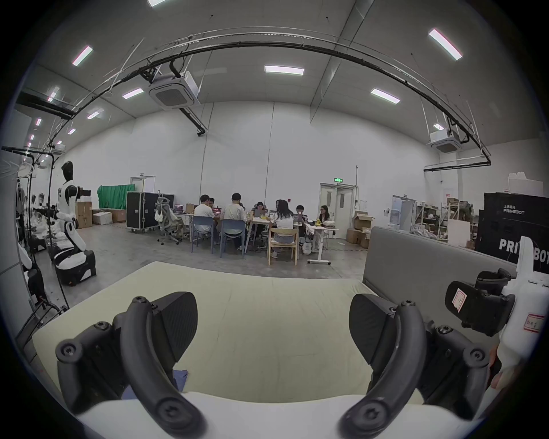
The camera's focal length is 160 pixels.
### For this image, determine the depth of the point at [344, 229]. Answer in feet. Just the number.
21

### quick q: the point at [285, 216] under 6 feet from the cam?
No

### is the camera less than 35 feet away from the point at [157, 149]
Yes

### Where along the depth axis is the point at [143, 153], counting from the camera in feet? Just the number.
18

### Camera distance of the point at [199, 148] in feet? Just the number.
19

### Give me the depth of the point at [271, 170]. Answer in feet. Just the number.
20

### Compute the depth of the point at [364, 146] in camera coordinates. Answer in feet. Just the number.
20

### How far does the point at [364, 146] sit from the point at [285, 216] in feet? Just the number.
19

